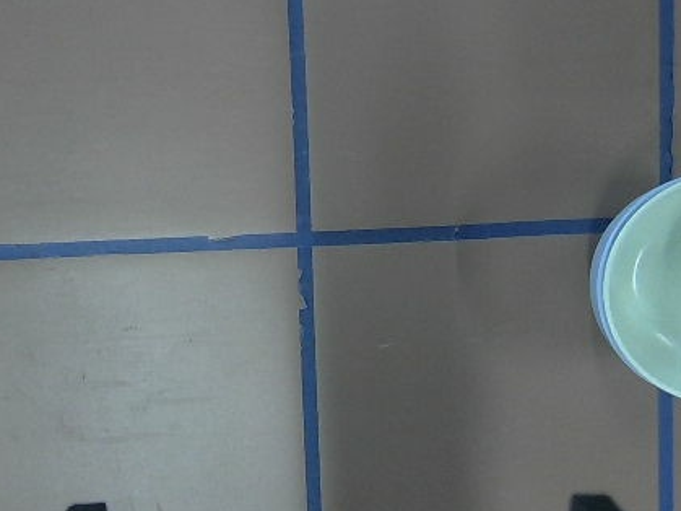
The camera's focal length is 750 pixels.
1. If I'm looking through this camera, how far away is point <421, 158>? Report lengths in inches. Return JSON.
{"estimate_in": 19.9}
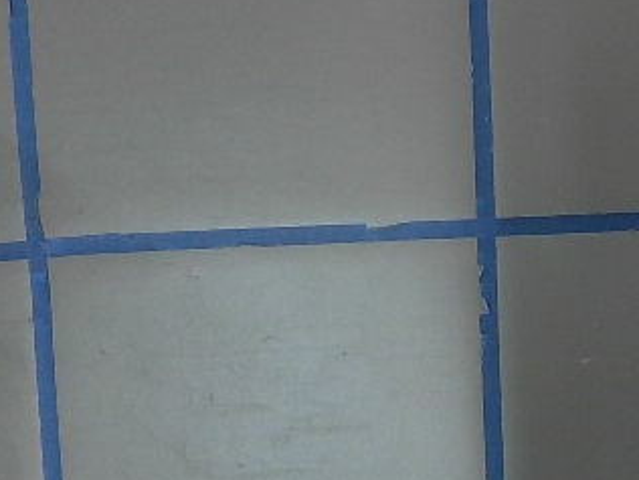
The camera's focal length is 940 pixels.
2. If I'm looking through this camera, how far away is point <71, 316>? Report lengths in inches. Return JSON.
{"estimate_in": 20.9}
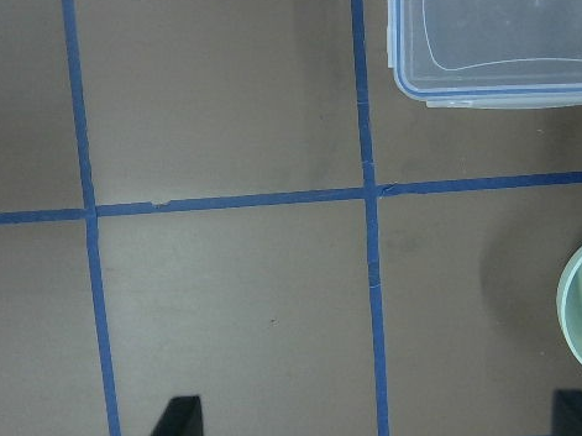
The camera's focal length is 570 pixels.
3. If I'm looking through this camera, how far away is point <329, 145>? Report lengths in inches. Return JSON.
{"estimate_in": 19.4}
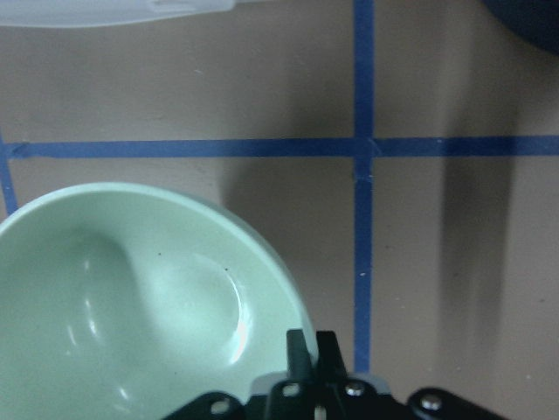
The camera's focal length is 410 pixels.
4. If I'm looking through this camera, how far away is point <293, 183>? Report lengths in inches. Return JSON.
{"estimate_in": 9.1}
